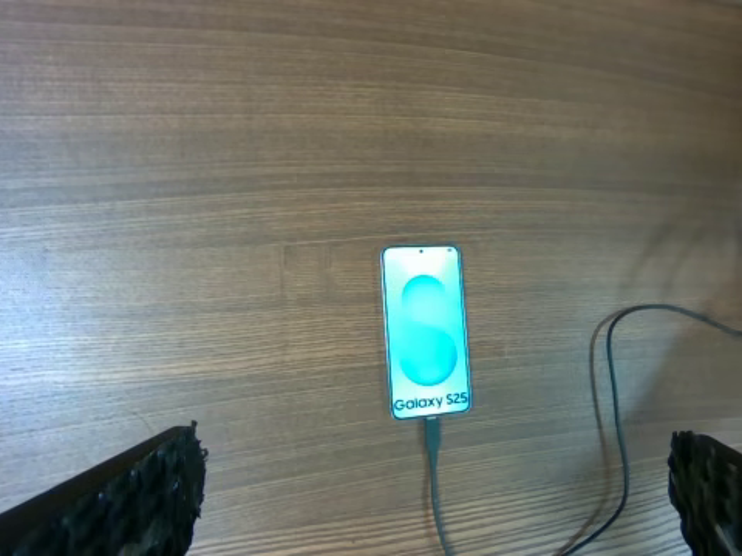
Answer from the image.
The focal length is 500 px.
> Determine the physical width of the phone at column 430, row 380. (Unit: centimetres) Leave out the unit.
7.0
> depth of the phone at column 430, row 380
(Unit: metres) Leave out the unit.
0.427
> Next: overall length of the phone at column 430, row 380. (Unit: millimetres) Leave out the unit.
144
